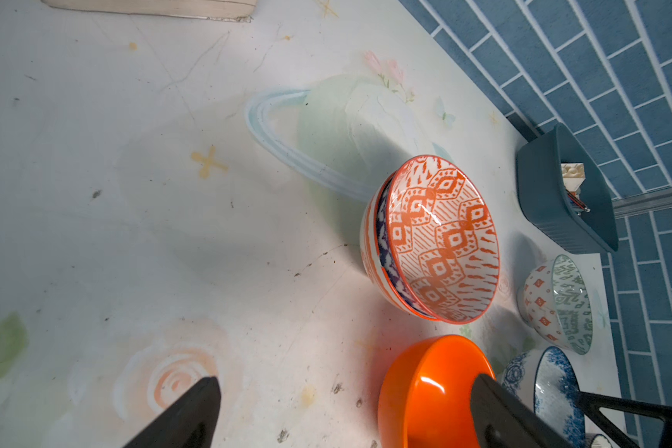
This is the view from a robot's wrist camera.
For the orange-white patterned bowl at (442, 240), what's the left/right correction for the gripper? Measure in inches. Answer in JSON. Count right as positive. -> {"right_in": 3.6}
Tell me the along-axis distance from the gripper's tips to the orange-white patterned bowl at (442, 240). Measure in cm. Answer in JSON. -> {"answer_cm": 14.9}
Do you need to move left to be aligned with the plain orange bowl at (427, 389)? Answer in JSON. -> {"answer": false}
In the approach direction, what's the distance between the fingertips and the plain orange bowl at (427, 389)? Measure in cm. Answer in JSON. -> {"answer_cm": 8.8}
